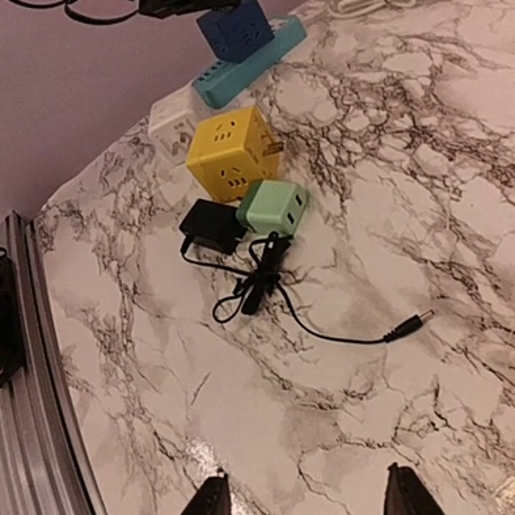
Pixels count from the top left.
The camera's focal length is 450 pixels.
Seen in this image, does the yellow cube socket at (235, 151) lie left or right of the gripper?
Left.

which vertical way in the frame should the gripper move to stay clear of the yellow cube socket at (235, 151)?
Down.

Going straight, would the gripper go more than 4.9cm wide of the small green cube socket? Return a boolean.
False

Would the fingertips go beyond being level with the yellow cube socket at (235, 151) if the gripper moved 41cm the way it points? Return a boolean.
True

